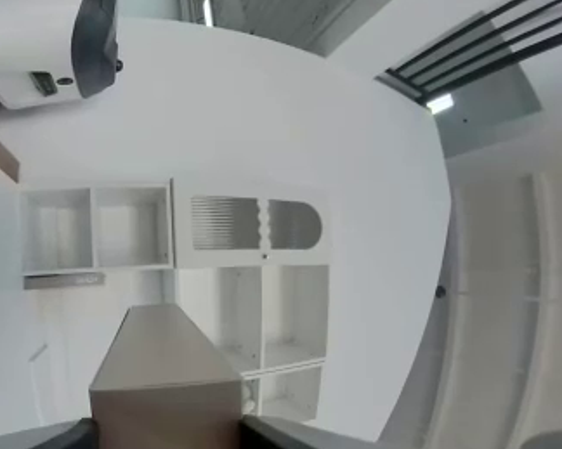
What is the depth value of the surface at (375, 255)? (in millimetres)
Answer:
Roughly 1736 millimetres.
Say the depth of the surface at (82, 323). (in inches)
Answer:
Close to 29.9 inches.
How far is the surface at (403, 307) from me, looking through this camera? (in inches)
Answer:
Close to 73.9 inches.
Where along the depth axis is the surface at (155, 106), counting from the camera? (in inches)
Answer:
The camera is 43.3 inches from the surface at (155, 106).
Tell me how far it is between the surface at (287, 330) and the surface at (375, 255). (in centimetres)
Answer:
About 78.9 centimetres, straight-line.
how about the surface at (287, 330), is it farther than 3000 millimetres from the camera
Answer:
no
